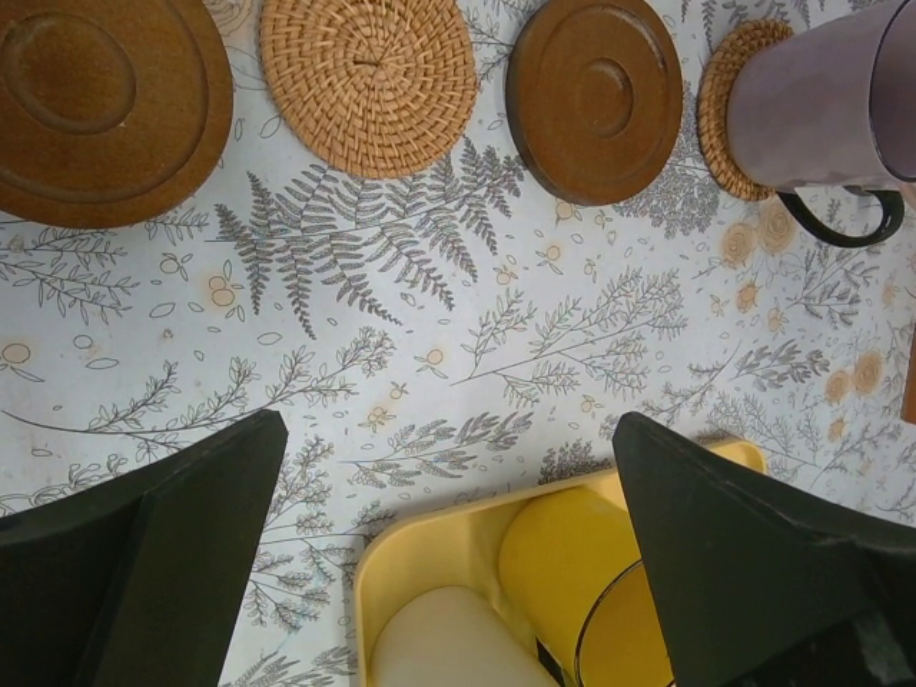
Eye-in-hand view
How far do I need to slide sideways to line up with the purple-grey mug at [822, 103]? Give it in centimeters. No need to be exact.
Estimate: 19 centimeters right.
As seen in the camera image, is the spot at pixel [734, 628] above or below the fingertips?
The spot at pixel [734, 628] appears below the fingertips in the camera image.
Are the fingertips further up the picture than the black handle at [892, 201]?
No.
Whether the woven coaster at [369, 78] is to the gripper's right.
no
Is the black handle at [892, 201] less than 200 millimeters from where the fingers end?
no
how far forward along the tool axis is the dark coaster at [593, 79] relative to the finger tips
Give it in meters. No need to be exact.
0.22 meters or so.
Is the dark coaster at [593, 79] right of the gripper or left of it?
Right, judging by the image.
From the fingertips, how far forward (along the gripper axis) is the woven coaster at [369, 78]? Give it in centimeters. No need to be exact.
17 centimeters ahead.
